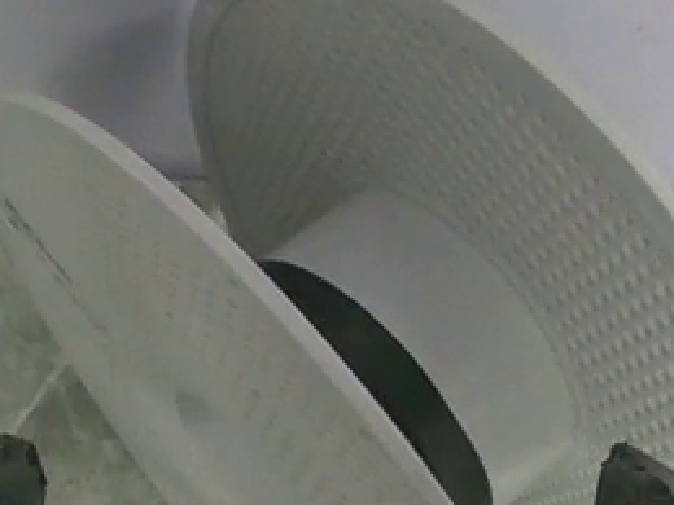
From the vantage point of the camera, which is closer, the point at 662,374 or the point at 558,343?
the point at 662,374

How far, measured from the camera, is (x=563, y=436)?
0.794 ft

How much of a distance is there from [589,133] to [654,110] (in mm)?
189

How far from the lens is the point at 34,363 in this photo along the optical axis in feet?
1.115

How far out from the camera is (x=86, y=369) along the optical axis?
1.029 ft

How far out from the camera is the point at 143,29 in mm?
291

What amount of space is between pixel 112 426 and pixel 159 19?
0.122 metres

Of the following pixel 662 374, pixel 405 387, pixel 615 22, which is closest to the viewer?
pixel 662 374

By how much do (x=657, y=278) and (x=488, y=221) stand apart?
0.043 m

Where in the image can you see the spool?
(408, 402)

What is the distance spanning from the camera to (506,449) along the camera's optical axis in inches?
9.27

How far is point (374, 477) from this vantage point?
0.172 meters

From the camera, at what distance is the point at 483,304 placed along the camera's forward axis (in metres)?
0.233

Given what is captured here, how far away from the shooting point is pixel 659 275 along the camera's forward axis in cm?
19.4

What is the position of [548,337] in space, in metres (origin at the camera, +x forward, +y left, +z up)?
(0.231, -0.044, -0.018)

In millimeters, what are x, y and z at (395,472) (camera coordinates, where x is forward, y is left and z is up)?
(163, -9, -33)

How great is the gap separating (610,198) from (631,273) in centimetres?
1.5
